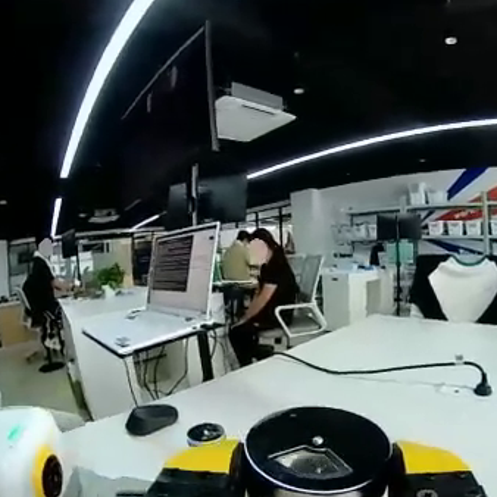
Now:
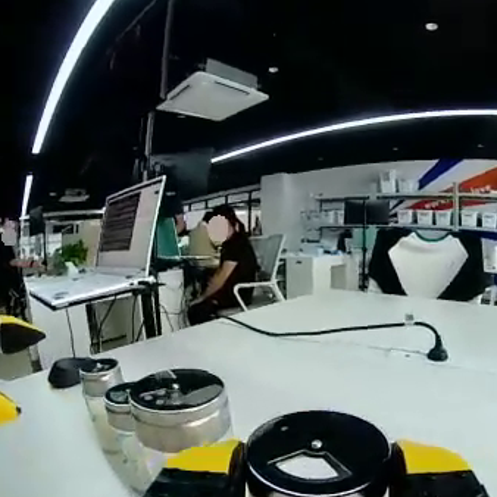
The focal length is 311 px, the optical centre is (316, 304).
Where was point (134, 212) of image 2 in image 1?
[188, 255]
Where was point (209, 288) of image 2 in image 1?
[249, 310]
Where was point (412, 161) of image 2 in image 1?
[439, 171]
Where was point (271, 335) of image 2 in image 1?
[331, 374]
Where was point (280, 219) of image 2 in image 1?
[311, 233]
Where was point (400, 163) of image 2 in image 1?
[428, 175]
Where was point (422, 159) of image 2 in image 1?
[449, 169]
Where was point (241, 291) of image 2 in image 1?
[282, 313]
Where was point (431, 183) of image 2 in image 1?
[459, 192]
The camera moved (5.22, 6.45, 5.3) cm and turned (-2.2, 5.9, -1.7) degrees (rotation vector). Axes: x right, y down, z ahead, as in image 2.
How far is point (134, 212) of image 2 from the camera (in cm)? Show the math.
Match in image 1: (188, 255)
Lens distortion: too large to triangulate
Depth: about 67.1 cm
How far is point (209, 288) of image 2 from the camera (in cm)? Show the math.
Match in image 1: (249, 310)
Lens distortion: small
With the camera's turn undone = (249, 310) rotated by (2.2, -5.9, 1.7) degrees = (215, 296)
Shift in y = 296 - 288 = 8 px, too small to triangulate
Depth: about 212.7 cm
